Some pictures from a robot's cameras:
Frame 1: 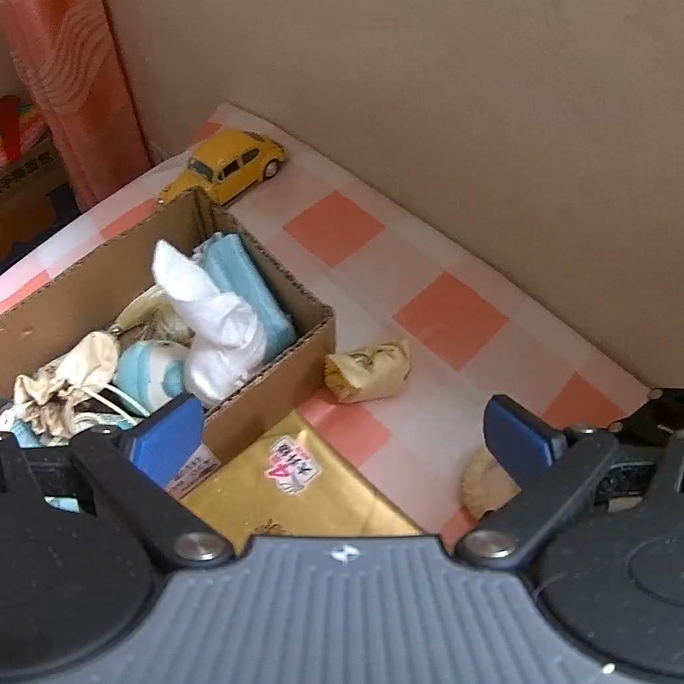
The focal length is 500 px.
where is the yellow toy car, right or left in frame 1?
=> left
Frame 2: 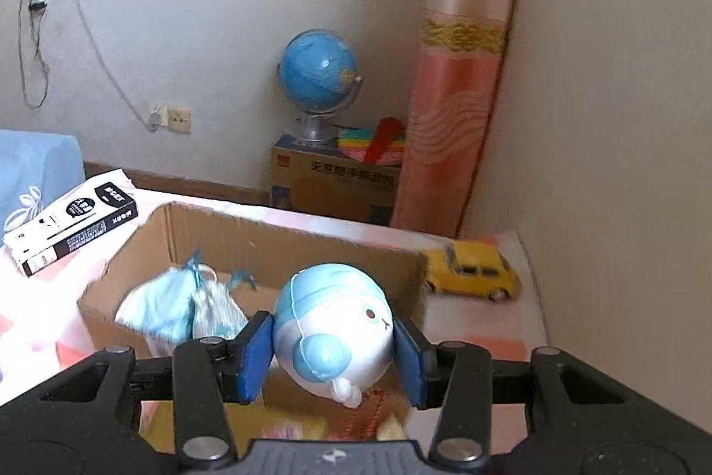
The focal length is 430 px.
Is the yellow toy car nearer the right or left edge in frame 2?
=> right
